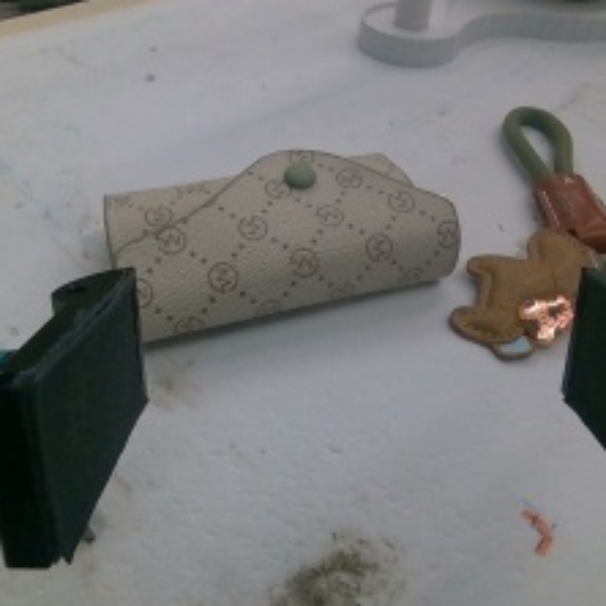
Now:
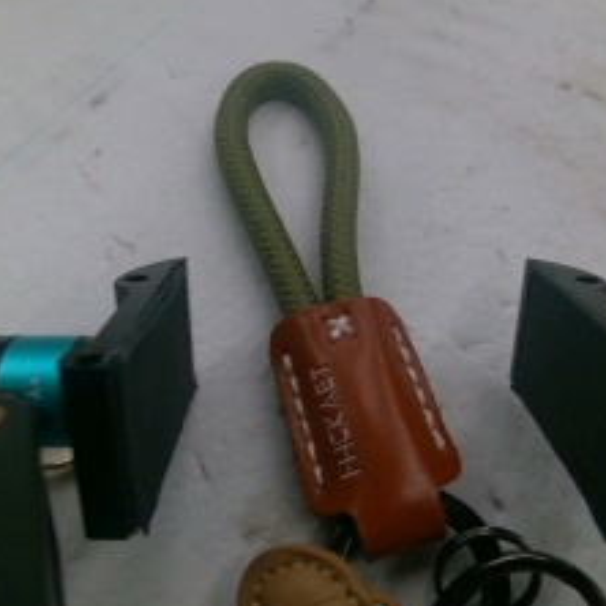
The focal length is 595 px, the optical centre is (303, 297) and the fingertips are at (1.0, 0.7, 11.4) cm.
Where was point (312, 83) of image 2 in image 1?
[551, 118]
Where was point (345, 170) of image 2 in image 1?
[564, 157]
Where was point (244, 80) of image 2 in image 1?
[516, 112]
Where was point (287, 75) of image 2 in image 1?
[538, 113]
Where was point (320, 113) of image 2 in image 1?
[555, 132]
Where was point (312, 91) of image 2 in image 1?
[551, 122]
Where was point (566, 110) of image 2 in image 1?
out of view
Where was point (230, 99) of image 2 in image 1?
[510, 118]
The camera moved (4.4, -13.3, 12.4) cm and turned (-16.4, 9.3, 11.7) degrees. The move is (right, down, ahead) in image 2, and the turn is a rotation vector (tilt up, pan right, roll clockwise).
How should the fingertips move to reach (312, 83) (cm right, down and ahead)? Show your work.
Same point in image 1: (551, 118)
Lens distortion: small
Corrected for the turn = (551, 118) rotated by (16.4, -9.3, -11.7) degrees = (409, -119)
Parallax in y = -119 - 83 = -202 px
Pixels from centre = -119 - 297 = -416 px
Depth = (focal length * move down - pixels from centre * move ahead) / parallax = (595 * (-13.3) - (-416) * 12.4) / (-202) = (-7913.5 - (-5158.4)) / (-202) = -2755.1 / (-202) = 13.6 cm
Right of the camera = (x - centre x) * depth / focal length = (312 - 303) * 13.6 / 595 = 0.2 cm
Down from the camera = (y - centre y) * depth / focal length = (83 - 297) * 13.6 / 595 = -4.9 cm
From the fingertips = (right, down, depth) - fingertips = (0.2, -4.9, 13.6) - (1.0, 0.7, 11.4) = (-0.8, -5.6, 2.2) cm
Between the fingers? no
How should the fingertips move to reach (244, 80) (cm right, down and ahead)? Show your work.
Same point in image 1: (516, 112)
Lens distortion: small
Corrected for the turn = (516, 112) rotated by (16.4, -9.3, -11.7) degrees = (372, -122)
Parallax in y = -122 - 80 = -202 px
Pixels from centre = -122 - 297 = -419 px
Depth = (focal length * move down - pixels from centre * move ahead) / parallax = (595 * (-13.3) - (-419) * 12.4) / (-202) = (-7913.5 - (-5195.6)) / (-202) = -2717.9 / (-202) = 13.5 cm
Right of the camera = (x - centre x) * depth / focal length = (244 - 303) * 13.5 / 595 = -1.3 cm
Down from the camera = (y - centre y) * depth / focal length = (80 - 297) * 13.5 / 595 = -4.9 cm
From the fingertips = (right, down, depth) - fingertips = (-1.3, -4.9, 13.5) - (1.0, 0.7, 11.4) = (-2.3, -5.6, 2.1) cm
Between the fingers? no
